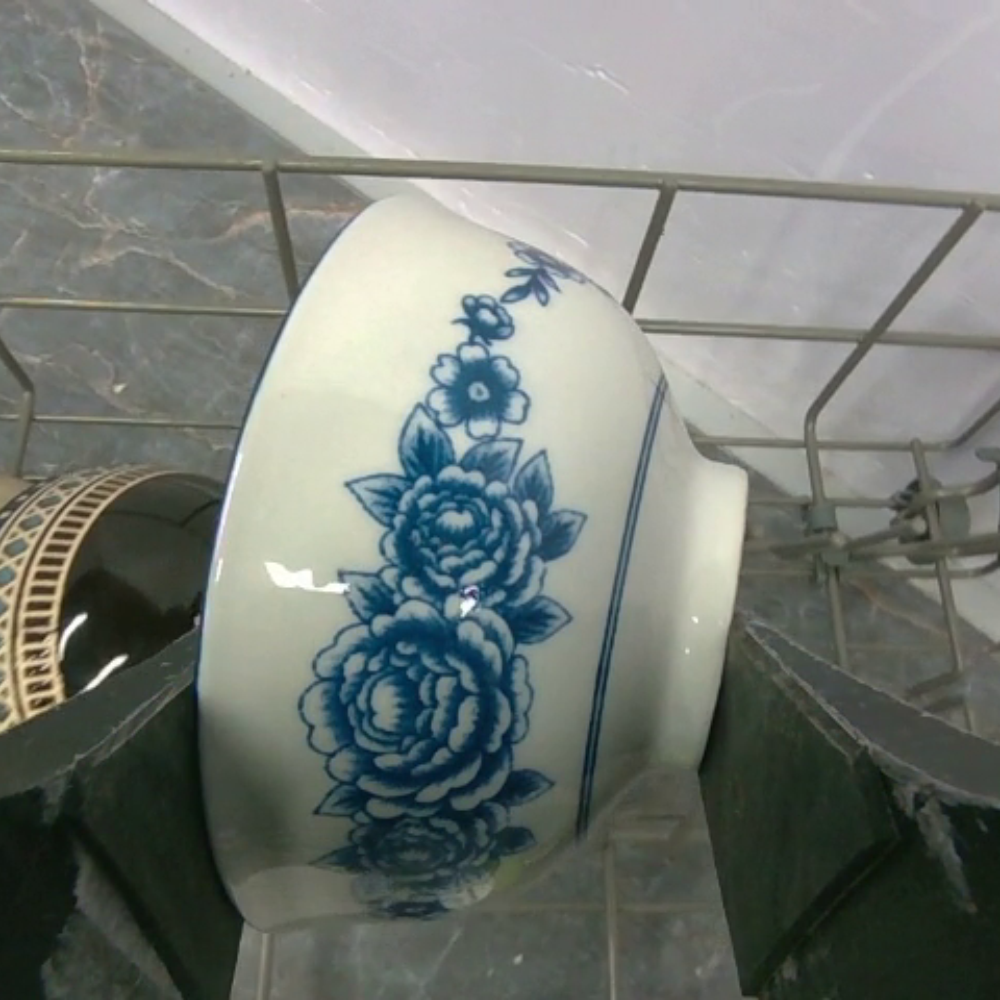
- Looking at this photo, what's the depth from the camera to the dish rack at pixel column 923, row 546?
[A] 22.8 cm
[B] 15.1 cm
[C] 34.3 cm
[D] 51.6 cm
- [C]
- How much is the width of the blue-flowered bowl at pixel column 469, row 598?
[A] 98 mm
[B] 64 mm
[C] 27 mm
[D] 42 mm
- [B]
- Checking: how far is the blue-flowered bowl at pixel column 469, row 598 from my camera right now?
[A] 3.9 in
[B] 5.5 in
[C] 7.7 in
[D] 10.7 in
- [A]
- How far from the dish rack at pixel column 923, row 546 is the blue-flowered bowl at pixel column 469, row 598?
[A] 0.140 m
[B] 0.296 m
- [B]
